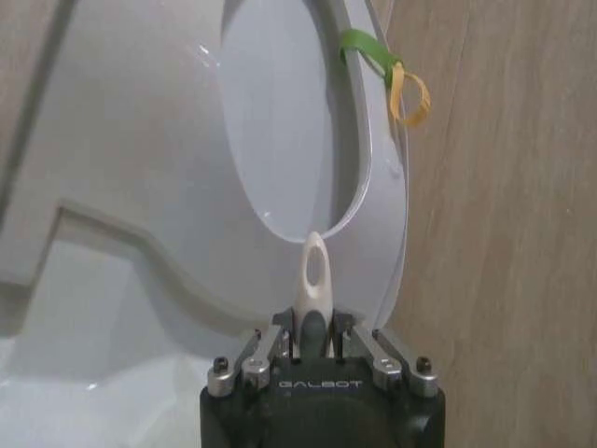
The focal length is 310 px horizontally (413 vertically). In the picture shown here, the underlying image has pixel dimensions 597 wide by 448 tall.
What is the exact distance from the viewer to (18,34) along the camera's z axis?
0.536ft

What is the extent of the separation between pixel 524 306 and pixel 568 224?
13.6 cm

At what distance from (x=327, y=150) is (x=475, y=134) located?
1.579 ft

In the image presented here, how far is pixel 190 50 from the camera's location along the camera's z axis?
8.52 inches

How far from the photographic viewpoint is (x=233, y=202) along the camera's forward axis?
24.2 cm

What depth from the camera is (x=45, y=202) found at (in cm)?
18.0

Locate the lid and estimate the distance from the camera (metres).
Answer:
[121,158], 0.195 metres

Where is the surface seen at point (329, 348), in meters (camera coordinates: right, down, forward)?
(0.019, 0.057, 0.193)

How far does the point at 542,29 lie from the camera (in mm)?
667

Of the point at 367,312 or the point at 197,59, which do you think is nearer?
the point at 197,59

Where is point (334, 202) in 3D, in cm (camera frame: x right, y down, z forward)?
(4.9, -2.8, 42.5)

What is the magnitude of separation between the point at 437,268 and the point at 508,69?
0.39 m

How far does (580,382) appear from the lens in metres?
0.49

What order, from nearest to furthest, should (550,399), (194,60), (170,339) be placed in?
(194,60) < (170,339) < (550,399)

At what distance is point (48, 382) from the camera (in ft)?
0.64

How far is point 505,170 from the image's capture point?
64.9 cm

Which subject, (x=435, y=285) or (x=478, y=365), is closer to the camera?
(x=478, y=365)

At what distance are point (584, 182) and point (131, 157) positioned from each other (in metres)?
0.72
